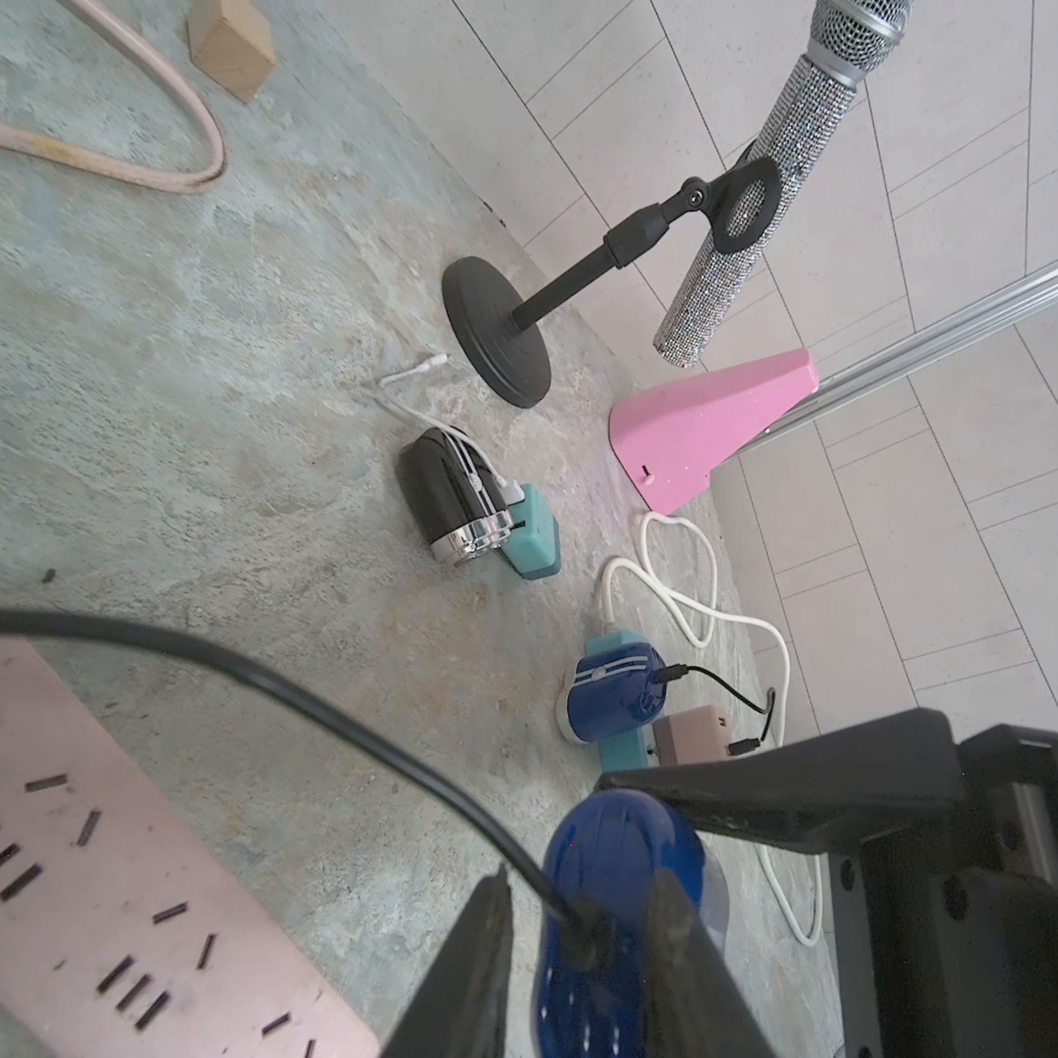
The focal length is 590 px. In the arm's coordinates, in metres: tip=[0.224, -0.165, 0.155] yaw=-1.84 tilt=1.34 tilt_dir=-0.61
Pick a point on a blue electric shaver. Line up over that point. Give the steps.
Blue electric shaver: pixel (620, 853)
Spot straight below the gripper: (152, 966)
Gap right in the picture ≈ 0.024 m
Gap up in the picture ≈ 0.011 m
Picture right, in the arm's axes = (cos(yaw), sin(yaw)) = (cos(-1.84), sin(-1.84)) = (-0.266, -0.964)
Picture up, in the arm's axes = (-sin(yaw), cos(yaw)) = (0.964, -0.266)
Move = gap right · picture right + gap up · picture up = 0.024 · (-0.266, -0.964) + 0.011 · (0.964, -0.266) = (0.004, -0.026) m
Target = tip + move = (0.224, -0.165) + (0.004, -0.026) = (0.228, -0.191) m
Length of the move = √(0.004² + (-0.026)²) = 0.026 m
Lined up before moving (within 0.02 m)? 0.026 ≥ 0.02, so no
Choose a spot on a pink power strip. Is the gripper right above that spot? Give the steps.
Pink power strip: pixel (33, 825)
Spot straight below the gripper: (152, 966)
Gap right in the picture ≈ -0.041 m
Gap up in the picture ≈ 0.023 m
Picture right, in the arm's axes = (cos(yaw), sin(yaw)) = (cos(-1.84), sin(-1.84)) = (-0.266, -0.964)
Picture up, in the arm's axes = (-sin(yaw), cos(yaw)) = (0.964, -0.266)
Move = gap right · picture right + gap up · picture up = -0.041 · (-0.266, -0.964) + 0.023 · (0.964, -0.266) = (0.033, 0.033) m
Target = tip + move = (0.224, -0.165) + (0.033, 0.033) = (0.257, -0.132) m
Length of the move = √(0.033² + 0.033²) = 0.047 m
Lined up (within 0.02 m)? 0.047 ≥ 0.02, so no
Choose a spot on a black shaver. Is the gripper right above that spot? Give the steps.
Black shaver: pixel (445, 495)
Spot straight below the gripper: (152, 966)
Gap right in the picture ≈ 0.054 m
Gap up in the picture ≈ 0.202 m
Picture right, in the arm's axes = (cos(yaw), sin(yaw)) = (cos(-1.84), sin(-1.84)) = (-0.266, -0.964)
Picture up, in the arm's axes = (-sin(yaw), cos(yaw)) = (0.964, -0.266)
Move = gap right · picture right + gap up · picture up = 0.054 · (-0.266, -0.964) + 0.202 · (0.964, -0.266) = (0.180, -0.106) m
Target = tip + move = (0.224, -0.165) + (0.180, -0.106) = (0.404, -0.271) m
Length of the move = √(0.180² + (-0.106)²) = 0.209 m
Lined up (within 0.02 m)? 0.209 ≥ 0.02, so no
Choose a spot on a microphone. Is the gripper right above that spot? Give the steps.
Microphone: pixel (757, 182)
Spot straight below the gripper: (152, 966)
Gap right in the picture ≈ 0.102 m
Gap up in the picture ≈ 0.391 m
Picture right, in the arm's axes = (cos(yaw), sin(yaw)) = (cos(-1.84), sin(-1.84)) = (-0.266, -0.964)
Picture up, in the arm's axes = (-sin(yaw), cos(yaw)) = (0.964, -0.266)
Move = gap right · picture right + gap up · picture up = 0.102 · (-0.266, -0.964) + 0.391 · (0.964, -0.266) = (0.350, -0.202) m
Target = tip + move = (0.224, -0.165) + (0.350, -0.202) = (0.574, -0.367) m
Length of the move = √(0.350² + (-0.202)²) = 0.404 m
Lined up (within 0.02 m)? 0.404 ≥ 0.02, so no
